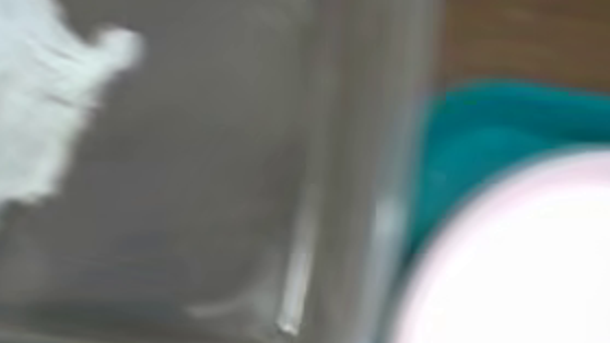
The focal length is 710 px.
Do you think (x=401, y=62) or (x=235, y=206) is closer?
(x=235, y=206)

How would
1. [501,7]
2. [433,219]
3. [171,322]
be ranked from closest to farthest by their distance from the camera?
[171,322] → [433,219] → [501,7]

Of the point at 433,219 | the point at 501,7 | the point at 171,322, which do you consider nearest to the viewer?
the point at 171,322

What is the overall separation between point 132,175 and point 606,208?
0.180 meters

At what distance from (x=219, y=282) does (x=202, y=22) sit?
101 millimetres

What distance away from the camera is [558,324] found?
26.4 centimetres

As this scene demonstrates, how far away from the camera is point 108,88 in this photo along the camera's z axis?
27.0 cm

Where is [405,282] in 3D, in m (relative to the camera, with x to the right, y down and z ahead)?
(0.036, 0.040, 0.253)

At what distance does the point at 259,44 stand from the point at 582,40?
0.136 meters

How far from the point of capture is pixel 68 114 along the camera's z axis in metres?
0.266

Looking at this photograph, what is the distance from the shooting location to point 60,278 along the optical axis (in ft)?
0.822

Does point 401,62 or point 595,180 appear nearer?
point 595,180

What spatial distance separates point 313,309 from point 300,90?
0.083 meters

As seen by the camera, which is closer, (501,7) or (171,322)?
(171,322)

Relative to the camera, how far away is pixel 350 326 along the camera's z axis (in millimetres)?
252

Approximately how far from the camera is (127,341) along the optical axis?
0.247 metres

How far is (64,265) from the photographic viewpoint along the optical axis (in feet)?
0.826

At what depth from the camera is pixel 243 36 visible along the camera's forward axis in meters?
0.281

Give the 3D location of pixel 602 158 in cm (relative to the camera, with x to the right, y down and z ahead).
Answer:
(11.1, -0.5, 26.5)

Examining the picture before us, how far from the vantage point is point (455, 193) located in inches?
10.85

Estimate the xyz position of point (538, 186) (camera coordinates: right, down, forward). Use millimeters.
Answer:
(88, 6, 266)

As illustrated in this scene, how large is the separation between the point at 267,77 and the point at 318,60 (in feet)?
0.069

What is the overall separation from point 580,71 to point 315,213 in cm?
12.9
